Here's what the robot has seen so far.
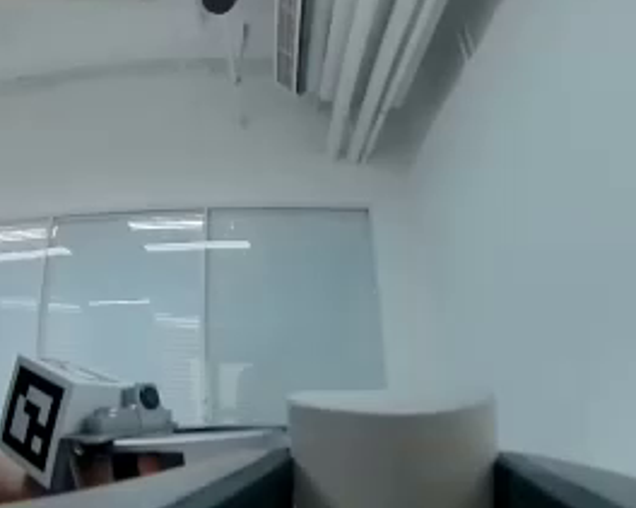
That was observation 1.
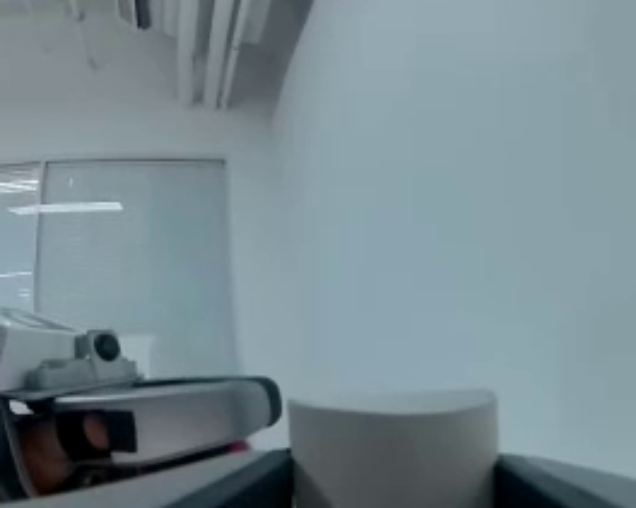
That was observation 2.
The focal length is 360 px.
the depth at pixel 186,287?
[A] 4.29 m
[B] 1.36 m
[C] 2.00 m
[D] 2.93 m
[C]

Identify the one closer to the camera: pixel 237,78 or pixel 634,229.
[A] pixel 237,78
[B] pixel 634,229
[B]

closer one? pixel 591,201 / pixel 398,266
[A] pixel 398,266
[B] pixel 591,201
[B]

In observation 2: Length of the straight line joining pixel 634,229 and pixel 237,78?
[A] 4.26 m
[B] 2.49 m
[B]

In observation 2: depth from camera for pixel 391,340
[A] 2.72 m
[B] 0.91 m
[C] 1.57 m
[B]

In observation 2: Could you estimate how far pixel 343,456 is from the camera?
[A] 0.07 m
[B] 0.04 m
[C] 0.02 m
[A]

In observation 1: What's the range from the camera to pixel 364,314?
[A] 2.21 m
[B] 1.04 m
[A]

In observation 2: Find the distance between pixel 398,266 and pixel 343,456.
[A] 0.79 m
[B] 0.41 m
[A]

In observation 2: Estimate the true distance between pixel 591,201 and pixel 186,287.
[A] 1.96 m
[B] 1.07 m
[A]

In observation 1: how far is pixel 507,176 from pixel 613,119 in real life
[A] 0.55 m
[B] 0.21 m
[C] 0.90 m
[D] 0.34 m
[A]

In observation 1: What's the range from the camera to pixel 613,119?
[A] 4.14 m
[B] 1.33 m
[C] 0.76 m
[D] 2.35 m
[C]

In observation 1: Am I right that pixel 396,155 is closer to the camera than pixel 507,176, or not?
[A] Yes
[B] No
[B]

